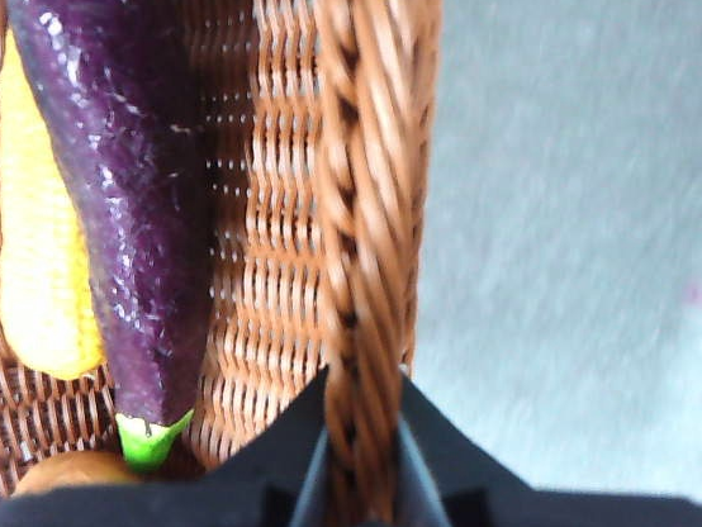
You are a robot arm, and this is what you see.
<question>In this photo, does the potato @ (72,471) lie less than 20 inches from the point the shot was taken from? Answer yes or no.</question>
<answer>yes</answer>
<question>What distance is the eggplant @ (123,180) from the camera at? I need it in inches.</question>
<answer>That's 6.1 inches.</answer>
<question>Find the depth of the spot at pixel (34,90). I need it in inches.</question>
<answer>It's about 5.9 inches away.</answer>
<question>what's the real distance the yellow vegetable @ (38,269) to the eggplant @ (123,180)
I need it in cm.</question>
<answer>Around 6.1 centimetres, point to point.</answer>
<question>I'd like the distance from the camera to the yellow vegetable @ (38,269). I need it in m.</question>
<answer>Roughly 0.193 metres from the viewpoint.</answer>
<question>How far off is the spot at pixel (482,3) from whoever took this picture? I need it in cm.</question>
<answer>Somewhere near 31.0 centimetres.</answer>
